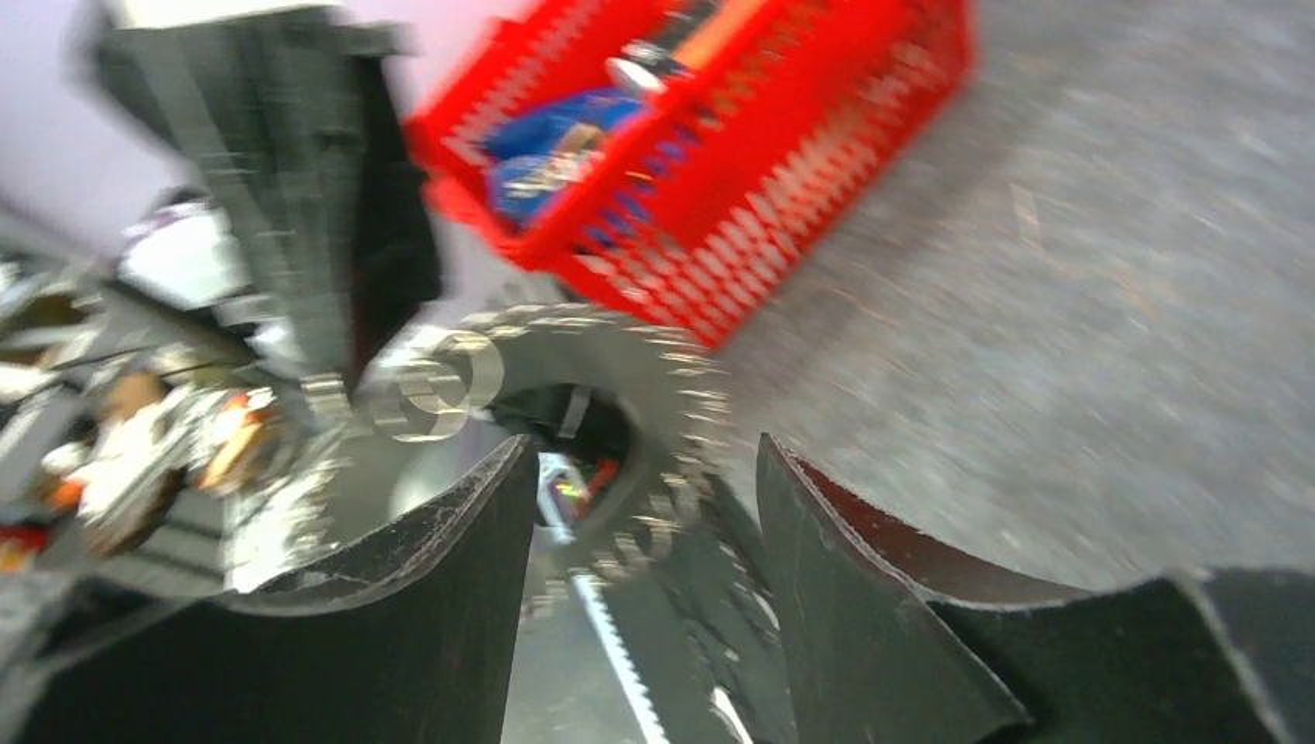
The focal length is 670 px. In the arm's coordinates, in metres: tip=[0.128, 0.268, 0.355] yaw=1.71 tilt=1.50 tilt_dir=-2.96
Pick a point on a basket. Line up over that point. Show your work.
Basket: at (723, 179)
Going straight down, the gripper lands at: (960, 680)
Error right in the picture ≈ -0.055 m
Error up in the picture ≈ 0.330 m
Picture right, in the arm's axes = (cos(yaw), sin(yaw)) = (cos(1.71), sin(1.71)) = (-0.139, 0.990)
Picture up, in the arm's axes = (-sin(yaw), cos(yaw)) = (-0.990, -0.139)
Move = error right × picture right + error up × picture up = -0.055 × (-0.139, 0.990) + 0.330 × (-0.990, -0.139) = (-0.319, -0.100) m
Target = tip + move = (0.128, 0.268) + (-0.319, -0.100) = (-0.191, 0.168) m
Distance to move = √((-0.319)² + (-0.100)²) = 0.334 m
Already lined up (within 0.02 m)? 0.334 ≥ 0.02, so no
